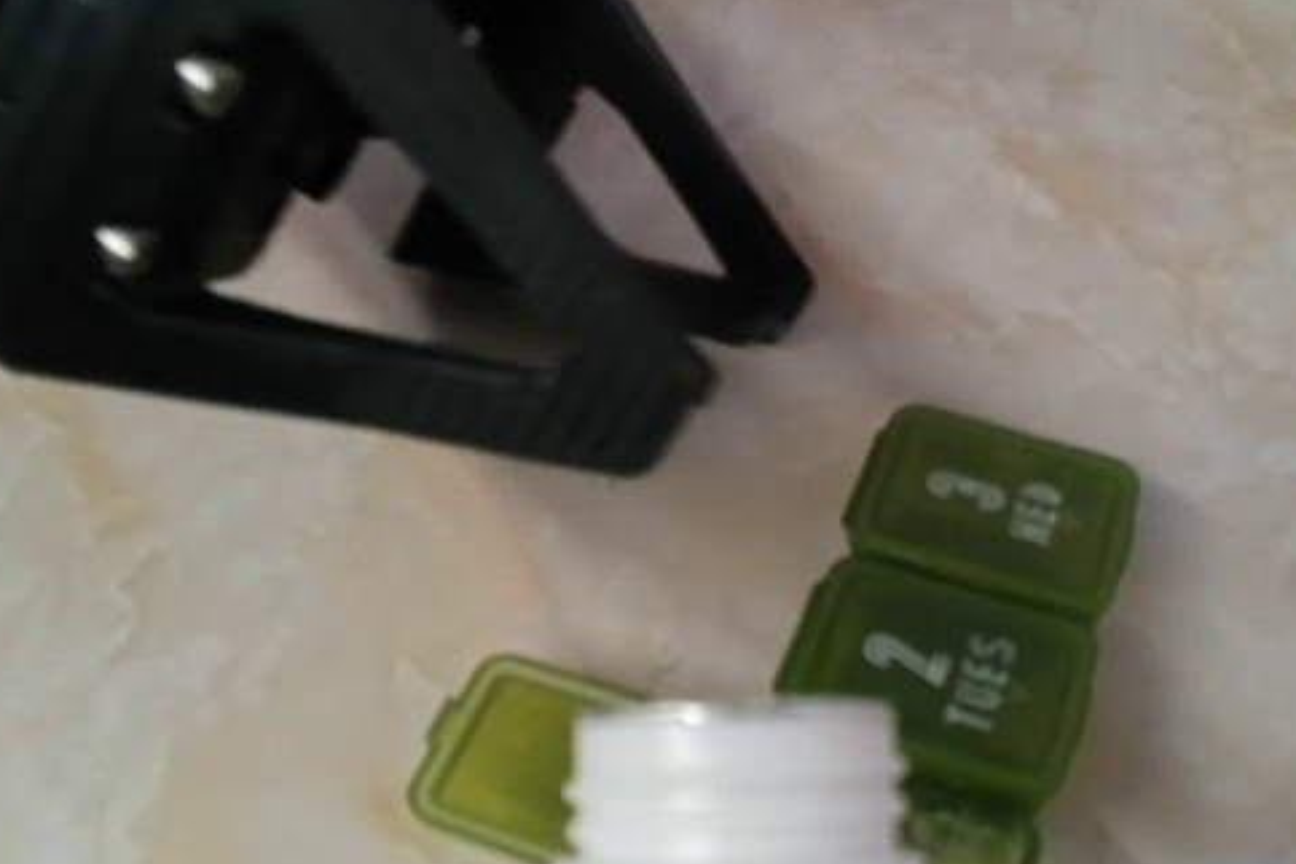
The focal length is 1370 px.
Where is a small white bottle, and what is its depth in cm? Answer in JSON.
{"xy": [723, 819], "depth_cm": 8.0}
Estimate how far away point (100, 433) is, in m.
0.250
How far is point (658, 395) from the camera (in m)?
0.147
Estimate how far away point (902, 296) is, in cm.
26.1
